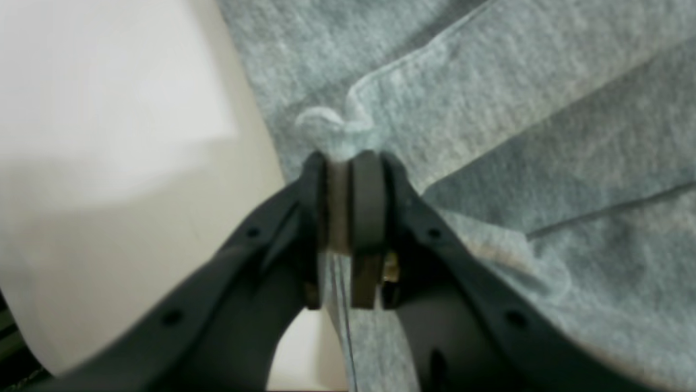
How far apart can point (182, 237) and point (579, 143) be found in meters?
0.199

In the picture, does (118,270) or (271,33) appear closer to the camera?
(271,33)

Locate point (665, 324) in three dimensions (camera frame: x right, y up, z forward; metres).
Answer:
(0.117, -0.047, 0.132)

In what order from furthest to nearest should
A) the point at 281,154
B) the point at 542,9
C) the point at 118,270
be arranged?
the point at 118,270, the point at 281,154, the point at 542,9

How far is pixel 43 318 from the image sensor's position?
272 mm

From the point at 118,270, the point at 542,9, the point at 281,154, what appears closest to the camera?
the point at 542,9

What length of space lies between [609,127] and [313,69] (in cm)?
11.0

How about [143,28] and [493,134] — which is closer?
[493,134]

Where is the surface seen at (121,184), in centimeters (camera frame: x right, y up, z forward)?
(-13.2, 0.7, 21.4)

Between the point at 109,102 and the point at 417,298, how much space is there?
200mm

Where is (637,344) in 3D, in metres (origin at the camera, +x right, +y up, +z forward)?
(0.108, -0.055, 0.135)

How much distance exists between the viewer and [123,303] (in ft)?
0.792

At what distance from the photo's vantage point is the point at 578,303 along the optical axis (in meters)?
0.139

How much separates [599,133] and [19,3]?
29.4 cm

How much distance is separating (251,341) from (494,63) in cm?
11.4

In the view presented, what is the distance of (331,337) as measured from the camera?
19.4 cm

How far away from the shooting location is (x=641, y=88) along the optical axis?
0.120 m

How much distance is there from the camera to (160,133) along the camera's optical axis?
195 mm

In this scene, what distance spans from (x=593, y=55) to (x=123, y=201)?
240mm

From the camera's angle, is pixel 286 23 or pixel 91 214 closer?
pixel 286 23

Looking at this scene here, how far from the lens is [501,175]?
0.137 m

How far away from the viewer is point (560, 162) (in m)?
0.132

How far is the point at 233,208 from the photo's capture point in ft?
0.630
